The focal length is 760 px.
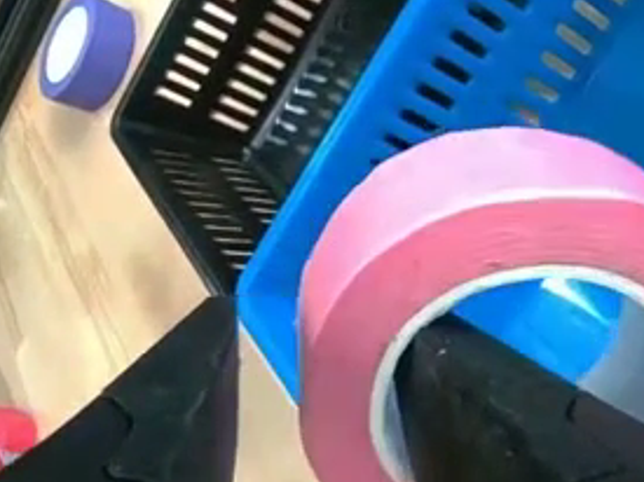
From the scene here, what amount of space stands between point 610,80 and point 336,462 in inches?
5.11

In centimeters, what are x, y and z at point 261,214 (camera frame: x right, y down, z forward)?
(-2.0, -0.9, 24.6)

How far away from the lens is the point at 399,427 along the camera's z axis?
0.101m

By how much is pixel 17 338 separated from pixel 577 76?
1.100 feet

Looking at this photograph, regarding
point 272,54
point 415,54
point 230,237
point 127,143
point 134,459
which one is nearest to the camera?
point 134,459

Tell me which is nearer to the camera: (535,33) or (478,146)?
(478,146)

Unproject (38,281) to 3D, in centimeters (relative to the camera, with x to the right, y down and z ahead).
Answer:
(-15.8, 2.3, 41.0)

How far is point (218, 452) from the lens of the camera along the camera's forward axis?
0.082 metres

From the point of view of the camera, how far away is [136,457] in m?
0.062

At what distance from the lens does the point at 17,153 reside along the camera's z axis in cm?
47.9

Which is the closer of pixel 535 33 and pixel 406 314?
pixel 406 314

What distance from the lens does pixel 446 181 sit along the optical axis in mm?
93

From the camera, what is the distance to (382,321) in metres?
0.093

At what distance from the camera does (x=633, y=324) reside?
114 millimetres

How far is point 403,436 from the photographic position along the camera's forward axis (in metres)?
0.102

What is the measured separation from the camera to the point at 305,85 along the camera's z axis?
280 millimetres

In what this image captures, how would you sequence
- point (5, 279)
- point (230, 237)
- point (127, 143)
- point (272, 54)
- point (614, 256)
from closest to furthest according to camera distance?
point (614, 256) → point (230, 237) → point (127, 143) → point (272, 54) → point (5, 279)

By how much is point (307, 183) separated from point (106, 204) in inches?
8.62

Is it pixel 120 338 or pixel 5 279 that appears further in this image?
pixel 5 279

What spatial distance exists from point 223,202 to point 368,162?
0.075m

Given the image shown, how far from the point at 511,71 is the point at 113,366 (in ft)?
0.734

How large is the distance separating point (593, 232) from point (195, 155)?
0.200 meters

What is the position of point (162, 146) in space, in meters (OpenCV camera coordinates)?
(-0.057, -0.034, 0.265)
